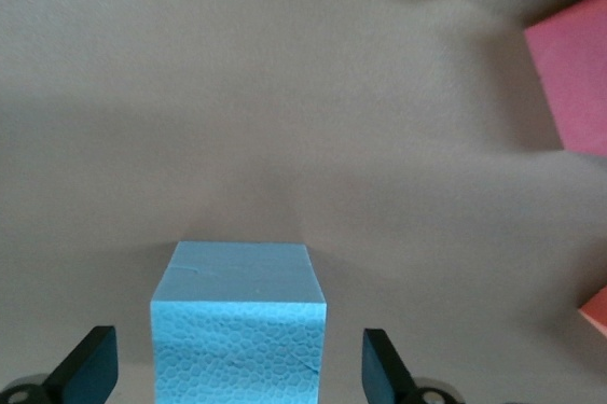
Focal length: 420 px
In the wrist camera view, aligning the jaws with the blue block at (x=239, y=351) takes a move of 0.2 cm right and 1.2 cm up.
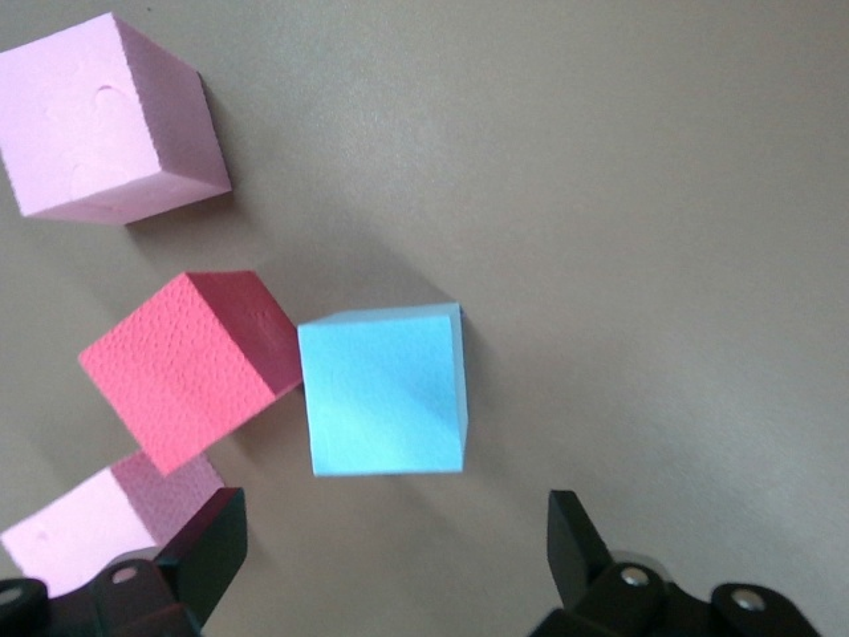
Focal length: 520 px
In the wrist camera view, aligning the jaws with the pink cube at (x=113, y=120) takes a move of 11.0 cm left and 13.7 cm up.
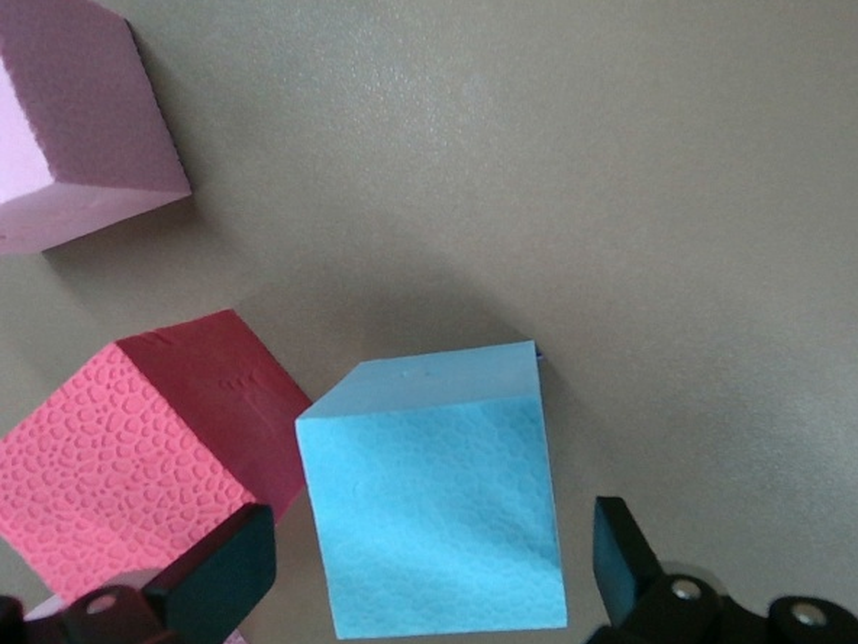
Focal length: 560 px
In the wrist camera view, aligning the jaws with the red cube at (x=138, y=454) takes a move of 7.1 cm left and 3.0 cm up.
